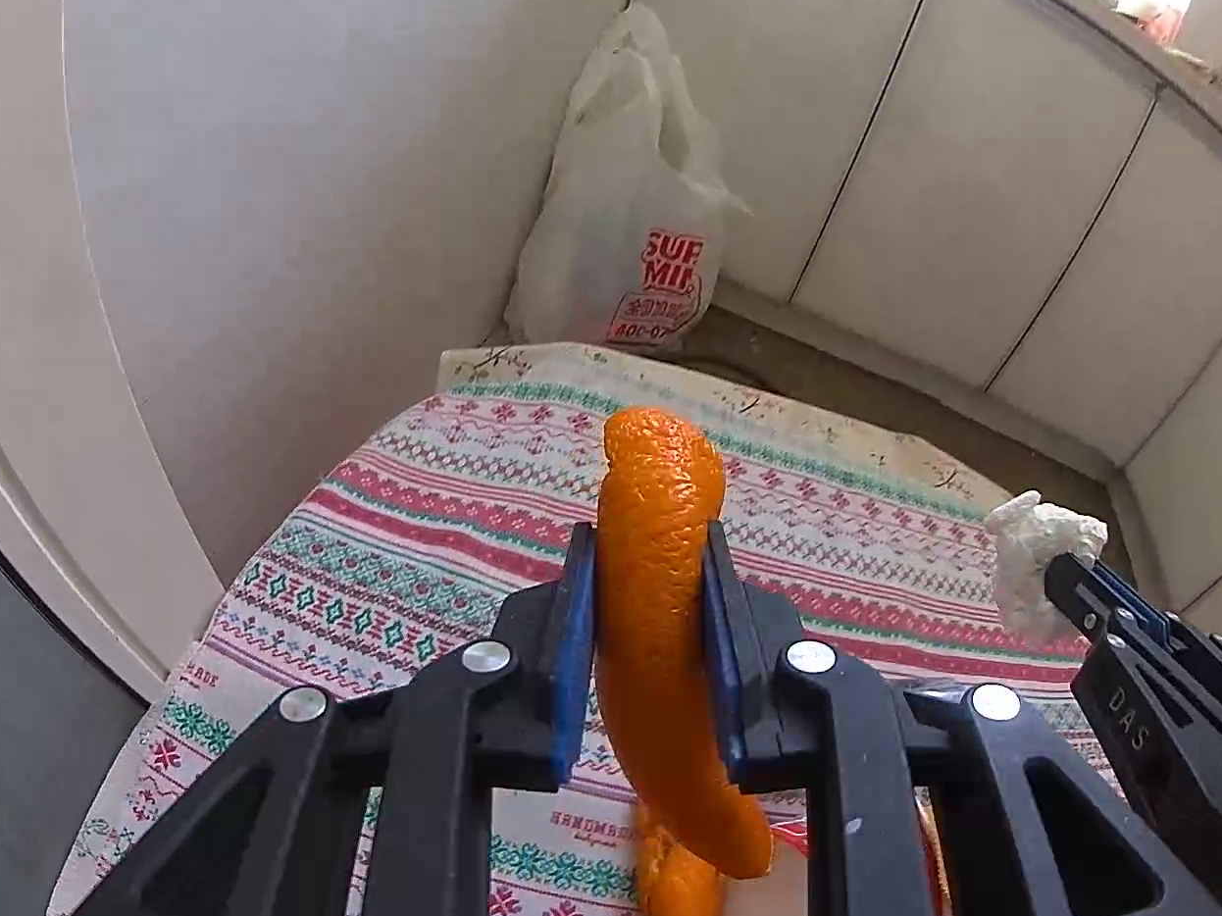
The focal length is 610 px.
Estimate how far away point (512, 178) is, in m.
0.687
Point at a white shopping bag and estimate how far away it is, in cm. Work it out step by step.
Pixel: (619, 261)
Edge pixels: (553, 163), (724, 217)
Span in pixels = √((724 − 553)² + (217 − 163)²) = 179 px
Real span ≈ 23.4 cm
Depth = focal length × real span ÷ span in pixels = 610 × 23.4 ÷ 179 = 79.7 cm
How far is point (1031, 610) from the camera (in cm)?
19.4
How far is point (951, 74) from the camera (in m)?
0.686
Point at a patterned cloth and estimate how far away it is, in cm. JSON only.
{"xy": [455, 509], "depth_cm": 34.4}
